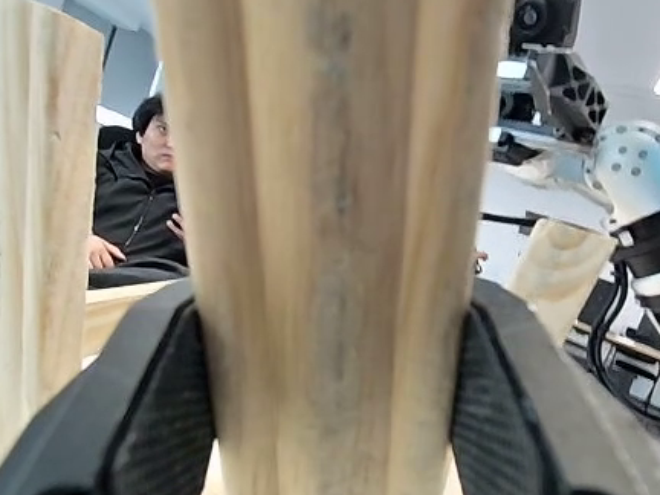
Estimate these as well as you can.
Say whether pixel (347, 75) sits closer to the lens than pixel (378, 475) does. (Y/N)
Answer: Y.
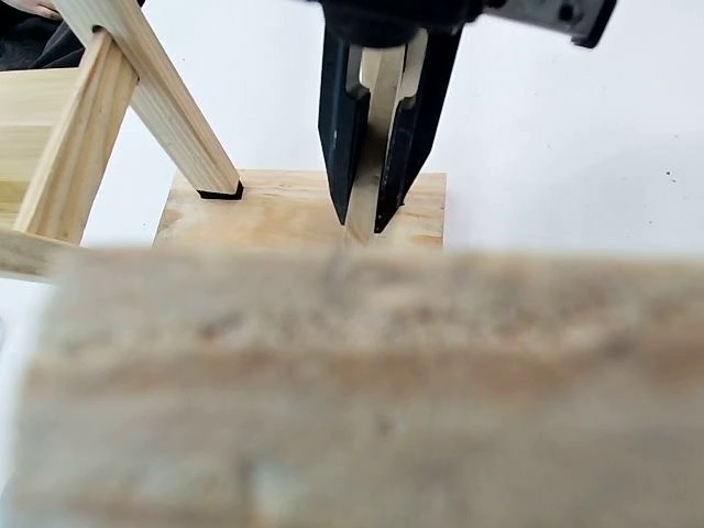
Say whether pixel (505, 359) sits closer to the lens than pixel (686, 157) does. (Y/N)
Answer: Y.
